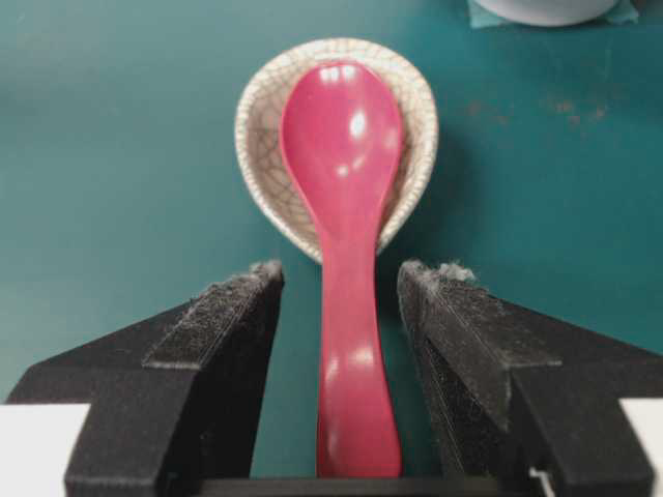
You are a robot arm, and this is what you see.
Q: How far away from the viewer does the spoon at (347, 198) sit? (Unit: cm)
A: The depth is 20.9 cm.
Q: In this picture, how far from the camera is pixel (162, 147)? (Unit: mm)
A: About 259 mm.
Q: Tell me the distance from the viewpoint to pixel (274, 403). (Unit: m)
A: Approximately 0.196 m.
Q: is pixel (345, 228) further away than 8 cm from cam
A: Yep.
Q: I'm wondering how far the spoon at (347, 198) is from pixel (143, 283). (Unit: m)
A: About 0.074 m apart.
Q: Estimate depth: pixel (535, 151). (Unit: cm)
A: 24.4 cm or so.
